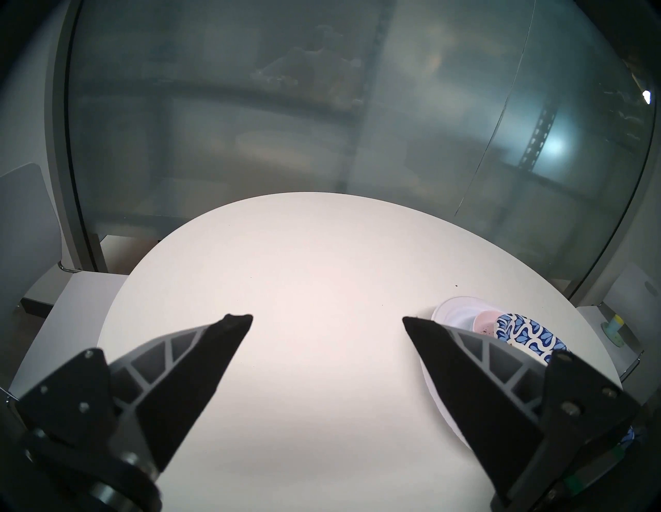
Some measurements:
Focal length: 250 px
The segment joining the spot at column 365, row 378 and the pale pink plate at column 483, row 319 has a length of 19 centimeters.
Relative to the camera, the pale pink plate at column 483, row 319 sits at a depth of 33 centimeters.
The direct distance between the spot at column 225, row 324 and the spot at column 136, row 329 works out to 24 centimeters.
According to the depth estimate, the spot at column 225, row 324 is 10 centimeters from the camera.
